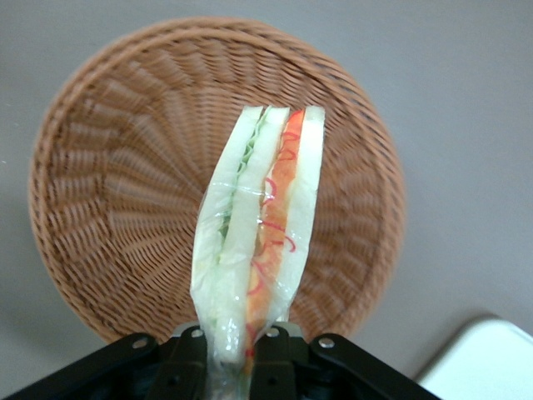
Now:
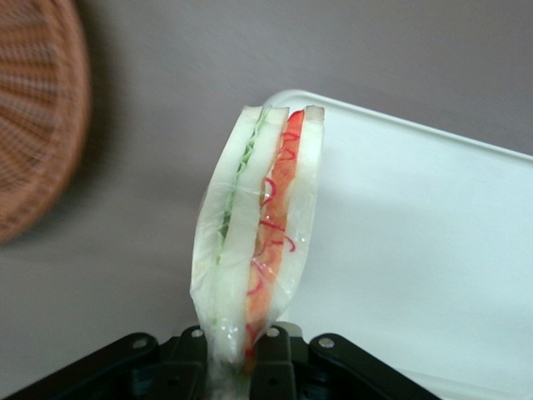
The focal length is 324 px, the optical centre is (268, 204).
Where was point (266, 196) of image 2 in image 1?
moved
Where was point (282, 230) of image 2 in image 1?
moved
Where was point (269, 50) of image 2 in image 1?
[499, 281]
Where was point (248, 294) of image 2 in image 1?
moved
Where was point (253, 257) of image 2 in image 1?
moved
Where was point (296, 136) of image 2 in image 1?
moved
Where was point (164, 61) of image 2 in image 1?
[412, 261]
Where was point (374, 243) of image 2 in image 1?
out of view
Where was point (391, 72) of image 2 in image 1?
out of view
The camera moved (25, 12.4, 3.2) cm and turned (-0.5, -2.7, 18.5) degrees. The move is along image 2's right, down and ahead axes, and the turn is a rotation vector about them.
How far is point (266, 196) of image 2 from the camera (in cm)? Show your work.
Same point in image 1: it moved, so can't triangulate
Depth by eye ≈ 14.3 cm
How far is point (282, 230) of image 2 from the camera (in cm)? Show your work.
Same point in image 1: it moved, so can't triangulate
Depth by eye ≈ 13.4 cm
